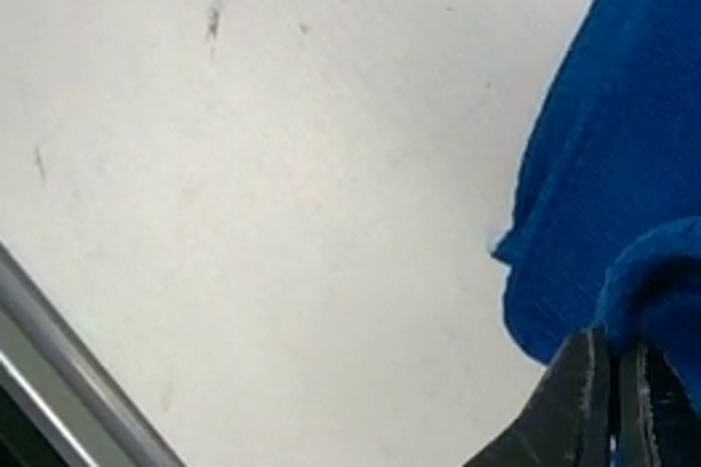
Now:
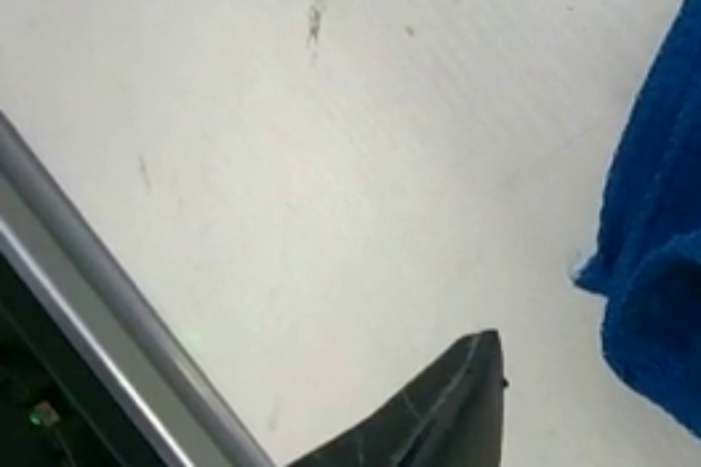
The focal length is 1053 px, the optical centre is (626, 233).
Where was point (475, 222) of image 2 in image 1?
[364, 202]
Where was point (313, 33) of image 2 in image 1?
[211, 30]
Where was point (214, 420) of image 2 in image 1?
[106, 404]
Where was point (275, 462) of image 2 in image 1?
[168, 442]
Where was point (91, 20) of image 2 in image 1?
out of view
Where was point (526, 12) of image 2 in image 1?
[410, 11]
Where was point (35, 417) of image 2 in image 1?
out of view
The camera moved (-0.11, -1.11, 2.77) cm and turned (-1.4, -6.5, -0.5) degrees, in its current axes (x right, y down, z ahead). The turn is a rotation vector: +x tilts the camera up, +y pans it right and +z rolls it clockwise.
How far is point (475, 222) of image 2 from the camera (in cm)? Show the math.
Same point in image 1: (364, 202)
Lens distortion: small
Without the rotation = (364, 202) rotated by (1.4, 6.5, 0.5) degrees = (488, 175)
Parallax in y = 175 − 222 = -47 px
Pixels from centre = 175 − 233 = -58 px
Depth = (focal length × move down − pixels from centre × move ahead) / parallax = (1053 × (-1.11) − (-58) × 2.77) / (-47) = (-1168.83 − (-160.66)) / (-47) = -1008.17 / (-47) = 21.5 cm
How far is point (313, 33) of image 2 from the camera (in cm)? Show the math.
Same point in image 1: (211, 30)
Lens distortion: small
Without the rotation = (211, 30) rotated by (1.4, 6.5, 0.5) degrees = (344, 8)
Parallax in x = 344 − 313 = 31 px
Pixels from centre = 344 − 626 = -282 px
Depth = (focal length × move right − pixels from centre × move ahead) / parallax = (1053 × (-0.11) − (-282) × 2.77) / 31 = (-115.83 − (-781.14)) / 31 = 665.31 / 31 = 21.5 cm
